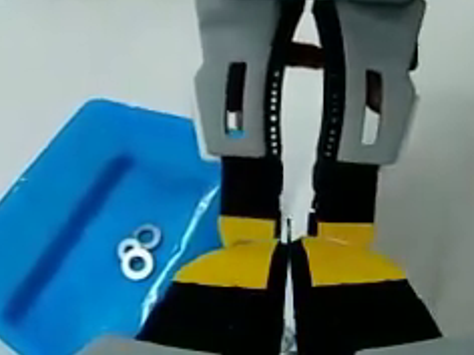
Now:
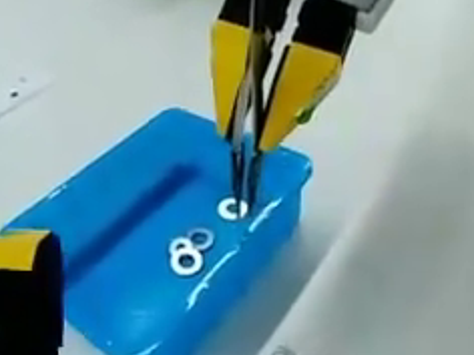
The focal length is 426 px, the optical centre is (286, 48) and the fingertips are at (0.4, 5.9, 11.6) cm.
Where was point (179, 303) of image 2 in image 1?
[136, 312]
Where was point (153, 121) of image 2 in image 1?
[77, 116]
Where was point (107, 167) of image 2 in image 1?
[39, 176]
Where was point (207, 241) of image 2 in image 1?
[155, 238]
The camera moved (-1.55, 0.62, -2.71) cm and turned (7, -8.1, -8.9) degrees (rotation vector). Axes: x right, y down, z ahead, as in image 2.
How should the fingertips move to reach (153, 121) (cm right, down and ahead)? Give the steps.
Match in image 1: (77, 116)
Lens distortion: too large to triangulate
Depth ≈ 28.9 cm
Right of the camera ≈ -9.4 cm
Down from the camera ≈ 5.2 cm
From the fingertips = (right, down, depth) − fingertips = (-9.4, 5.2, 28.9) − (0.4, 5.9, 11.6) = (-9.8, -0.7, 17.3) cm
Is that point where the fingertips would close? no
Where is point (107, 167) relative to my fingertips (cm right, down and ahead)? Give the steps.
Match in image 1: (39, 176)
Lens distortion: too large to triangulate
Depth ≈ 25.5 cm
Right of the camera ≈ -11.8 cm
Down from the camera ≈ 7.9 cm
From the fingertips = (right, down, depth) − fingertips = (-11.8, 7.9, 25.5) − (0.4, 5.9, 11.6) = (-12.2, 2.0, 13.9) cm
Is that point where the fingertips would close? no
